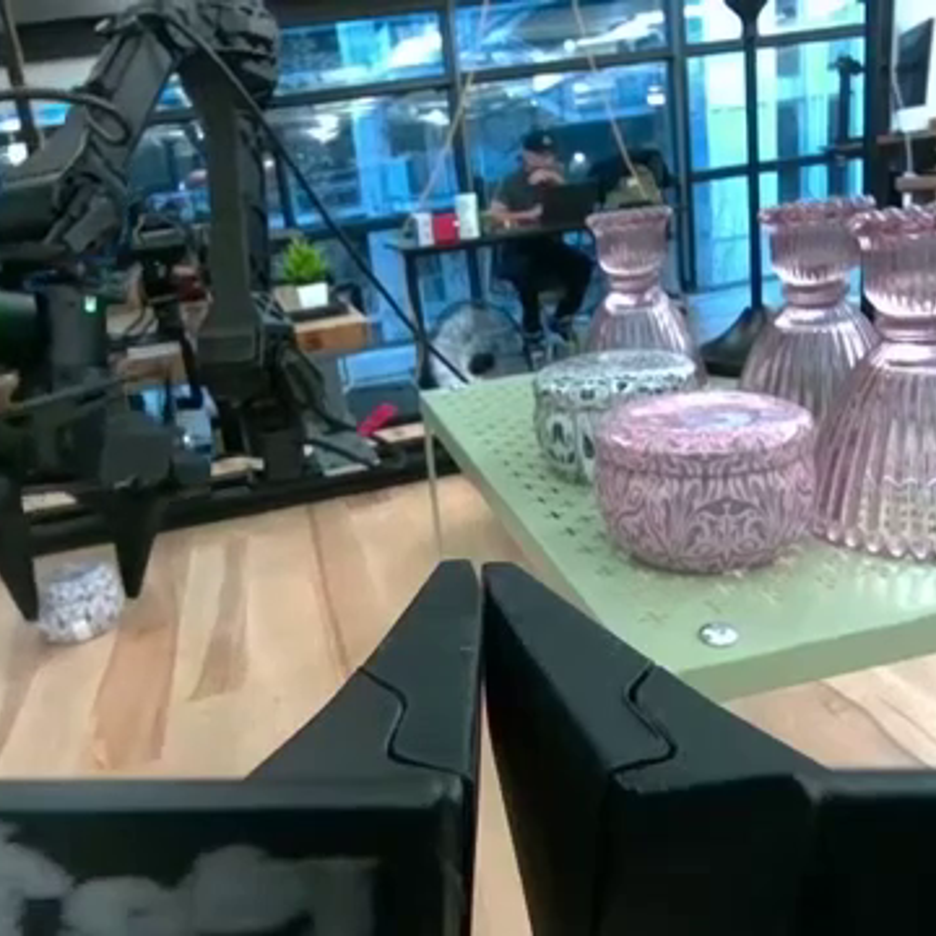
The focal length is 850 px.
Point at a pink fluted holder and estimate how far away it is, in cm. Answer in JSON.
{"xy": [929, 469], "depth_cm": 23.0}
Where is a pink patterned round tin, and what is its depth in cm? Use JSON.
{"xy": [705, 453], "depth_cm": 22.6}
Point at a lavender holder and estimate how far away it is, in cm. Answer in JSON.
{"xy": [607, 378], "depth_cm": 30.5}
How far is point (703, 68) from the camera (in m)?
4.558
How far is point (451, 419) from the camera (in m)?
0.433
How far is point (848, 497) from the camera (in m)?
0.242
